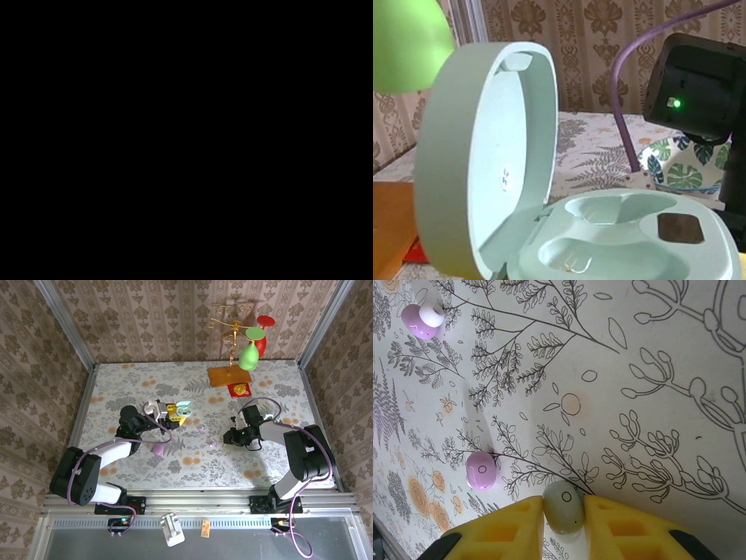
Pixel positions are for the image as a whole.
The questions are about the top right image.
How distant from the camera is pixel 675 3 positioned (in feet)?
2.287

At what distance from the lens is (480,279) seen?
81 mm

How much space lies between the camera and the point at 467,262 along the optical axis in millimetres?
79

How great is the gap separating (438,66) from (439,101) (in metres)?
0.374

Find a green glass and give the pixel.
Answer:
(402, 16)

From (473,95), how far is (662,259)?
0.044 m

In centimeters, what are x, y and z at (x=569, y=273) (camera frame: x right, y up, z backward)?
(0.2, -2.2, -7.7)

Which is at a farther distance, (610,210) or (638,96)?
(638,96)

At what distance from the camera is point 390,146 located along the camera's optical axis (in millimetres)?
733

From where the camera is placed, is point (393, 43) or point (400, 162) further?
point (400, 162)

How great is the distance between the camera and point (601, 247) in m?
0.085

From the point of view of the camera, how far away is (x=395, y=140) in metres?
0.739

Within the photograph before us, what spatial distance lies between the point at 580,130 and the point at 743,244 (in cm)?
45.7

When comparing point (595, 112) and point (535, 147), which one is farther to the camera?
point (595, 112)

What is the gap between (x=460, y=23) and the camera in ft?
2.761

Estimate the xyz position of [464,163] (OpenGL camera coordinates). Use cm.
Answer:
(-1.5, -0.4, -7.5)

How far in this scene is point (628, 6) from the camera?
73.1 centimetres

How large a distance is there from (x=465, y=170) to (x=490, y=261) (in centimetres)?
2.1
